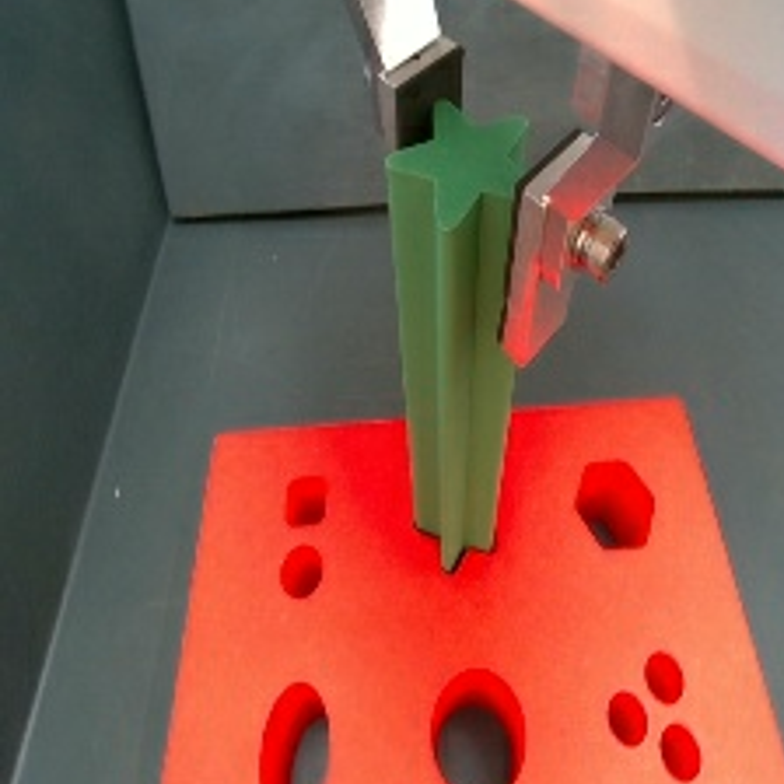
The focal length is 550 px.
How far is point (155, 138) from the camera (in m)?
0.392
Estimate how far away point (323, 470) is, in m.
0.255
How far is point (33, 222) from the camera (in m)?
0.290
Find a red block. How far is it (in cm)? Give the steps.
Location: (617, 659)
Edge pixels: (190, 612), (740, 612)
Apparent size = 740 - 190 = 550 px
True size: about 21.9 cm
Distance = focal length * true size / apparent size = 550 * 21.9 / 550 = 21.9 cm
